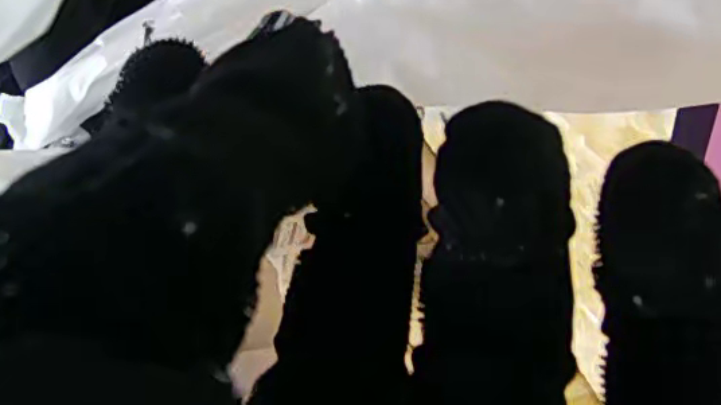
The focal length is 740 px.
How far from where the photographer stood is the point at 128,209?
0.233 ft

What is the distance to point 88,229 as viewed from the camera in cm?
6.9

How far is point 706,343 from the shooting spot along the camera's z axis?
11.5cm

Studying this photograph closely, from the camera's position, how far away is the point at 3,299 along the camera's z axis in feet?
0.209

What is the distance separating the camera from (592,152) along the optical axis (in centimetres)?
45.6

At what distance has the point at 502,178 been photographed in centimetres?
11.3

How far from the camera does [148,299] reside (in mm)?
70

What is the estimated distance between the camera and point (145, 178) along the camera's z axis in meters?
0.073
